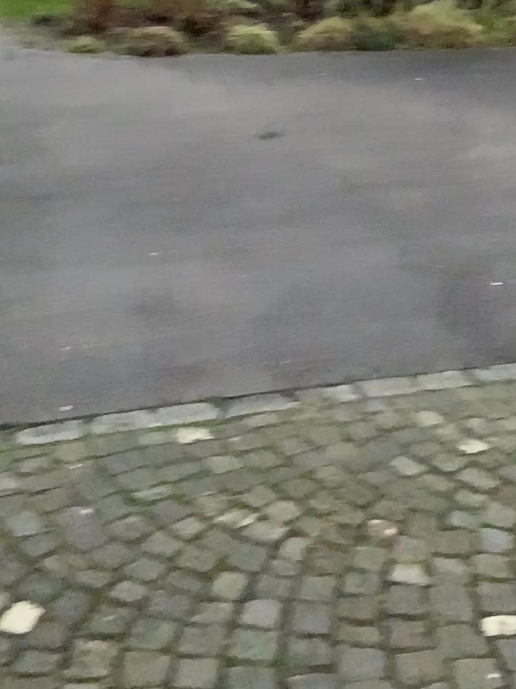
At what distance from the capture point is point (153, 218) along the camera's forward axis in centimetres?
487

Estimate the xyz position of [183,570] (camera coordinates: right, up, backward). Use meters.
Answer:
(-0.16, -0.50, -2.50)

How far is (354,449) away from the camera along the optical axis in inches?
117

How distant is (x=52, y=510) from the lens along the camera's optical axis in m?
2.72

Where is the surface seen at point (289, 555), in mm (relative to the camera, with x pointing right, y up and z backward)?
(74, -482, -2537)

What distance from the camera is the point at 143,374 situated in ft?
11.2

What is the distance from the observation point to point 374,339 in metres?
3.64

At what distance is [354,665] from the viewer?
221 cm

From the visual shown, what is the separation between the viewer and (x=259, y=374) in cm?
340

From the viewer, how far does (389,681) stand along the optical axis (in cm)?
218

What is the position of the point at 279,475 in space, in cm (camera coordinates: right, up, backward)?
(6, -34, -285)

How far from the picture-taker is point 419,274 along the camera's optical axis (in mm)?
4231
